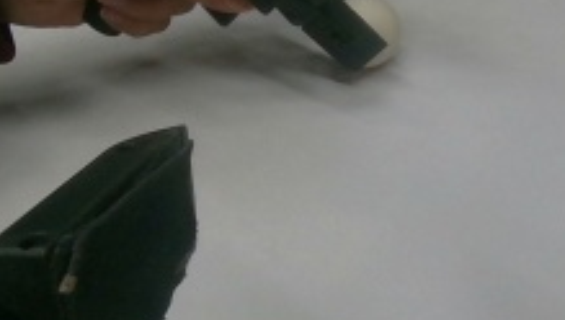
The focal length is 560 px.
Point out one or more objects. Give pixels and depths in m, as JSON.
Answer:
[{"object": "ball", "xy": [385, 21], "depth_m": 0.286}]

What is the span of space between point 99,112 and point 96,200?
24.9 cm

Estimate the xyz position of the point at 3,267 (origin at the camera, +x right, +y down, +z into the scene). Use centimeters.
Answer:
(-2.9, 1.1, 6.6)

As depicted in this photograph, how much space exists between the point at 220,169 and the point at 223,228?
36 mm

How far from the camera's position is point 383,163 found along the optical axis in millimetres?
248

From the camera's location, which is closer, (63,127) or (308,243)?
(308,243)

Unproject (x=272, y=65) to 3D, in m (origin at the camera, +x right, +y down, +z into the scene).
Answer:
(-0.005, -0.054, 0.324)

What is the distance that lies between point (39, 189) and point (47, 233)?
0.217 metres

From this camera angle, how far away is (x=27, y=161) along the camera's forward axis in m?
0.287

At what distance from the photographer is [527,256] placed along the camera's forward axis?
198mm

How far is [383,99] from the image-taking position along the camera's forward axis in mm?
285

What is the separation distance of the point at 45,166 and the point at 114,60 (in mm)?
94

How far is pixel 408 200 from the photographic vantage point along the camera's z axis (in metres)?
0.229

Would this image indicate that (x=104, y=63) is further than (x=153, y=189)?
Yes

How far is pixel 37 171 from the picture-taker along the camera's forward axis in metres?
0.280

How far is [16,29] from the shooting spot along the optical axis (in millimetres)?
403

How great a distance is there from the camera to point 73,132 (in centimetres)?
30.0

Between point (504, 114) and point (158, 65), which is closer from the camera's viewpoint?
point (504, 114)
